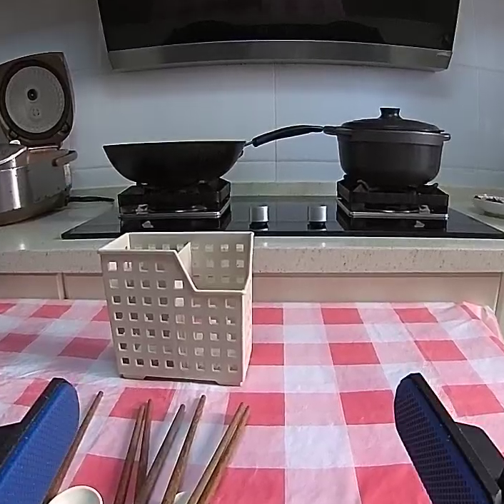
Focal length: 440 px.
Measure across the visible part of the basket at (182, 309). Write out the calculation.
Physical size: about 16.3 cm
Opposite edges: (176, 233), (176, 380)
Apparent size = 380 - 233 = 147 px
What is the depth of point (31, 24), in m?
1.111
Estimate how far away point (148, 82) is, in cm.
114.8
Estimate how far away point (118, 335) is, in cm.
45.2
